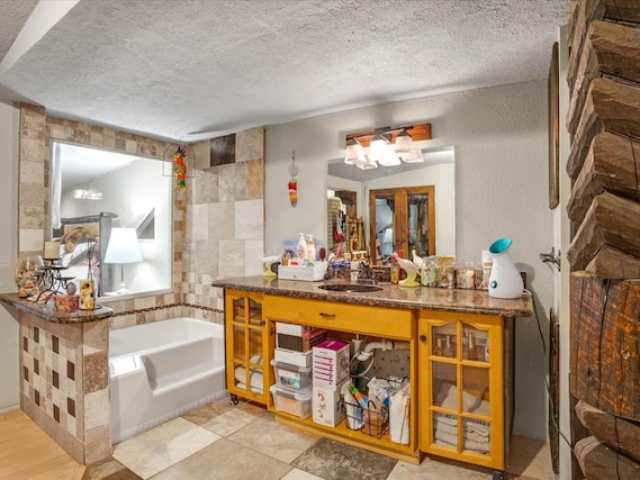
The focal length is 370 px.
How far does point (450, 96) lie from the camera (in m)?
2.35

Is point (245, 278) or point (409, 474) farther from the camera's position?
point (245, 278)

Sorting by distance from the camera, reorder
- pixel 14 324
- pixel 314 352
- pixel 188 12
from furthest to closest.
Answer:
pixel 14 324, pixel 314 352, pixel 188 12

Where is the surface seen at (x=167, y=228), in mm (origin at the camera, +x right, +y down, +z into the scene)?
(-1541, -113, 3676)

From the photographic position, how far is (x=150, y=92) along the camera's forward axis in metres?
2.35

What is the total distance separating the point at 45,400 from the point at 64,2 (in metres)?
2.15

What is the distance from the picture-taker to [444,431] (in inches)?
70.6

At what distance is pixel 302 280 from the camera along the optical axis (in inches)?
101

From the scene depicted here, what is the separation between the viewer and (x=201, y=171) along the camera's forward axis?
11.8ft

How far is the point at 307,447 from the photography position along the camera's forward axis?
80.3 inches

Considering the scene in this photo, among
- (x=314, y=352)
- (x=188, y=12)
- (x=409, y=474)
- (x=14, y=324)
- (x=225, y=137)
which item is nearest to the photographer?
(x=188, y=12)

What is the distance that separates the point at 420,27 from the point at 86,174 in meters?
2.85

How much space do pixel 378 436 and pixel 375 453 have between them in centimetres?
10

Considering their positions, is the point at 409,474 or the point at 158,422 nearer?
the point at 409,474

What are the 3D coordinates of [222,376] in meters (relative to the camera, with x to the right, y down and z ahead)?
(-0.72, 1.00, 2.68)

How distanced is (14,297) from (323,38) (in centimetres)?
253

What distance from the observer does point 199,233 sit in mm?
3618

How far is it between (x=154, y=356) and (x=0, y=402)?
1.03m

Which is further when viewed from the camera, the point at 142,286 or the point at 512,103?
the point at 142,286

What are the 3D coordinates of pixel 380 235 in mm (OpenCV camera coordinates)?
(421, -31, 2557)

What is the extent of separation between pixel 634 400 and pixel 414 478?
145 cm

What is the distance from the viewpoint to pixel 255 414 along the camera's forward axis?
2.43 meters

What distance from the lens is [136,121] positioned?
9.63 feet
